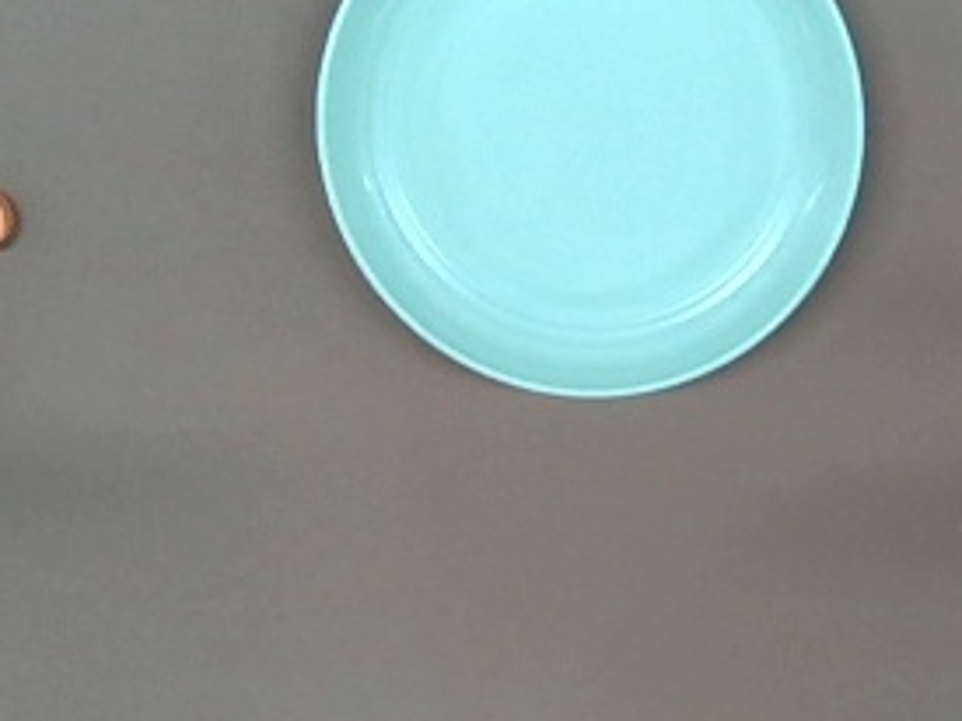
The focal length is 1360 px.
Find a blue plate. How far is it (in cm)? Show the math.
Pixel: (589, 127)
Edges: (320, 120), (862, 120)
Span in the image = 862 - 320 = 542 px
Physical span ≈ 19.7 cm
Distance = focal length × physical span / span in the image = 1360 × 19.7 / 542 = 49.4 cm
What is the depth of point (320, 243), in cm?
52.7
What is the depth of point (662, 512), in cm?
56.3
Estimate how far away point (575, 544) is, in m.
0.57
